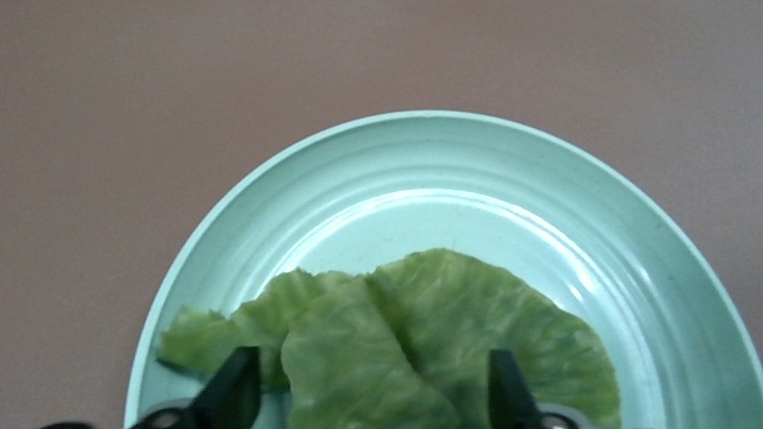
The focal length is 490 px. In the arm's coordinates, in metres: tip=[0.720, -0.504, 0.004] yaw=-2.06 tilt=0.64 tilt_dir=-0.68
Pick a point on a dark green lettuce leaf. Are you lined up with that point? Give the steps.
Dark green lettuce leaf: at (414, 361)
Where the gripper would land, going straight down: (374, 381)
Error right in the image ~ 0.012 m
Error up in the image ~ 0.004 m
Image right, in the arm's axes = (cos(yaw), sin(yaw)) = (cos(-2.06), sin(-2.06)) = (-0.470, -0.883)
Image up, in the arm's axes = (-sin(yaw), cos(yaw)) = (0.883, -0.470)
Move = error right * image right + error up * image up = 0.012 * (-0.470, -0.883) + 0.004 * (0.883, -0.470) = (-0.002, -0.012) m
Goal = tip + move = (0.720, -0.504) + (-0.002, -0.012) = (0.718, -0.516) m
Distance to move = sqrt((-0.002)**2 + (-0.012)**2) = 0.012 m
Lined up (within 0.02 m)? 0.012 < 0.02, so yes
